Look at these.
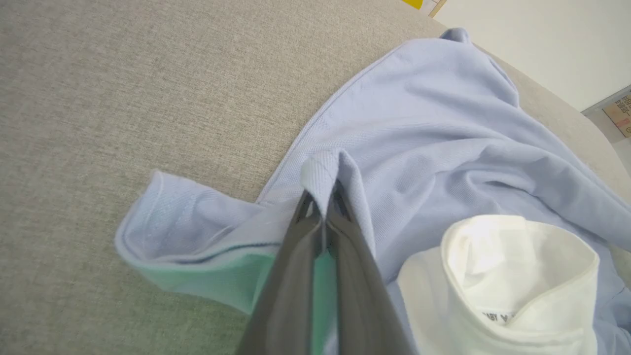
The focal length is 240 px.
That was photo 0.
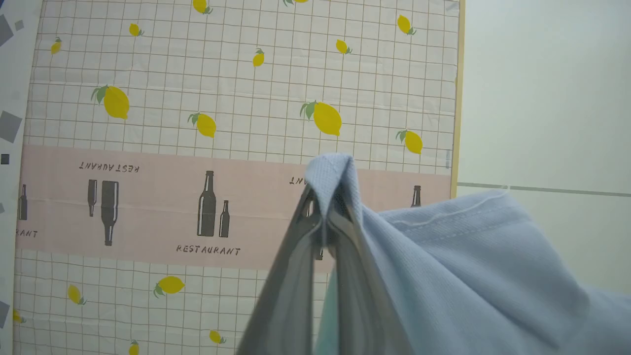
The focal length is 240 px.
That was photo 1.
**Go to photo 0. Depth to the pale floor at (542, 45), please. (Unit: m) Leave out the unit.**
0.989

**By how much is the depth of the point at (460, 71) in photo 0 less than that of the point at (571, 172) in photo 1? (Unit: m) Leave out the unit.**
0.499

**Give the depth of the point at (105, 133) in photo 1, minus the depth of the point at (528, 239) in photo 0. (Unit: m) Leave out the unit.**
0.375

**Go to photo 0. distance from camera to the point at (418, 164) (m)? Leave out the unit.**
0.170

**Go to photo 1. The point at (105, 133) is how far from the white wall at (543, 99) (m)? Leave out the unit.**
1.264

